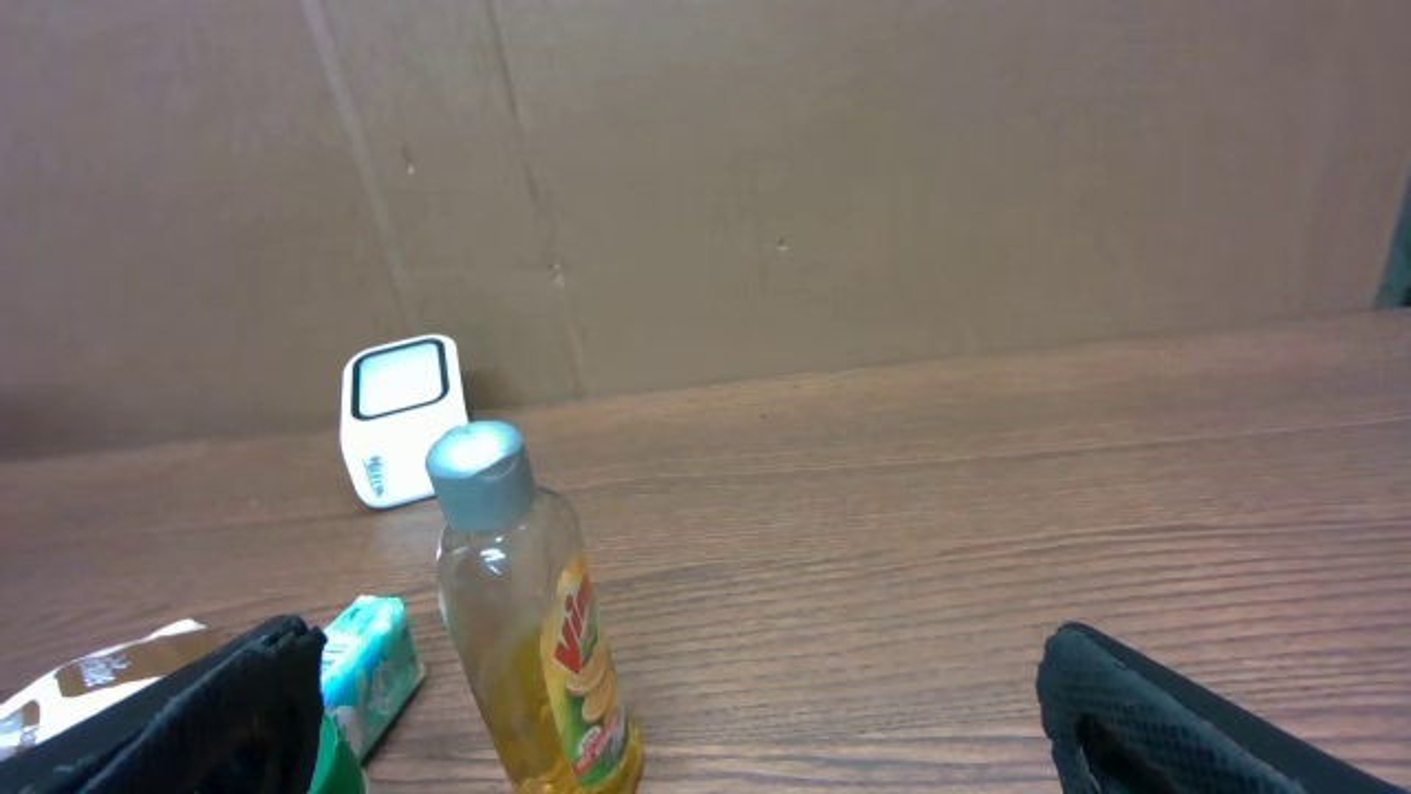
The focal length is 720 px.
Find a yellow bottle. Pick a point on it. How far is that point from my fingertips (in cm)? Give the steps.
Where the fingertips would meet: pixel (698, 655), depth ≈ 9.5 cm
Yellow bottle: pixel (512, 561), depth ≈ 23.0 cm
Forward = object depth - fingertip depth = 23.0 - 9.5 = 13.5 cm
Right of the fingertips ≈ -6.0 cm
Down from the fingertips ≈ 1.9 cm
Straight-line distance = sqrt(forward^2 + right^2 + down^2) = sqrt(13.5^2 + (-6.0)^2 + 1.9^2) = 14.9 cm
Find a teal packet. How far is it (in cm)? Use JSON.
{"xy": [369, 671], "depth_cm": 32.0}
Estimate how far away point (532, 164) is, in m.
0.574
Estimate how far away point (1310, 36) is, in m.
0.496
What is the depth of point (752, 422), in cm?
57.2
